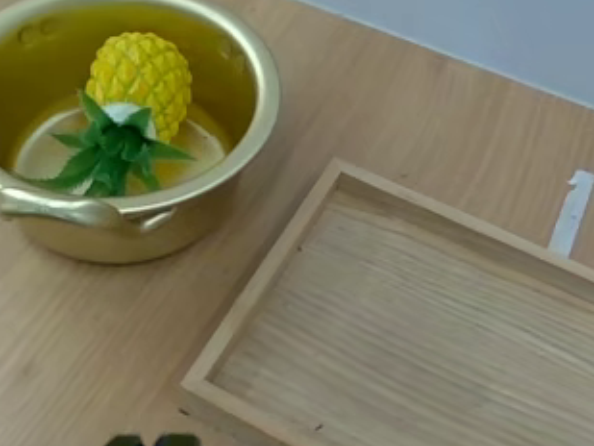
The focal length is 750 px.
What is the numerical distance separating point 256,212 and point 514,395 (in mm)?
163

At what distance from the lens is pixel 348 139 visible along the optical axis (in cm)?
45.7

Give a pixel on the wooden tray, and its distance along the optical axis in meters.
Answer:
(521, 416), 0.345 meters

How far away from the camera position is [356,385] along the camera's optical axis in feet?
1.133

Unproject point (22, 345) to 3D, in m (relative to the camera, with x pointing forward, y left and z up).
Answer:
(0.347, 0.133, -0.059)

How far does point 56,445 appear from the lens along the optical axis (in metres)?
0.319

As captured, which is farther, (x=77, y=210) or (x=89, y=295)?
(x=89, y=295)

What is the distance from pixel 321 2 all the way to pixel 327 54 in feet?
0.169

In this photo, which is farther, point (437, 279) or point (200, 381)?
point (437, 279)

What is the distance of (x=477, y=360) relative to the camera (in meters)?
0.361

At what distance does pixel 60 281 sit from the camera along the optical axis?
371 millimetres

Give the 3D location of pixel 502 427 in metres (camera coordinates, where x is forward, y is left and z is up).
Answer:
(0.340, -0.093, -0.093)

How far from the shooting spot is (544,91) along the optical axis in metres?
0.502

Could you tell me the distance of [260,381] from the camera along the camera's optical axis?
340 mm

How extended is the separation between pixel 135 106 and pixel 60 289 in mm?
101

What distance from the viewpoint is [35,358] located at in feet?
1.127

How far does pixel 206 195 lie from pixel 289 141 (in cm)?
13.0

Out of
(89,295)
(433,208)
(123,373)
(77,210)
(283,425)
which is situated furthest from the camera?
(433,208)
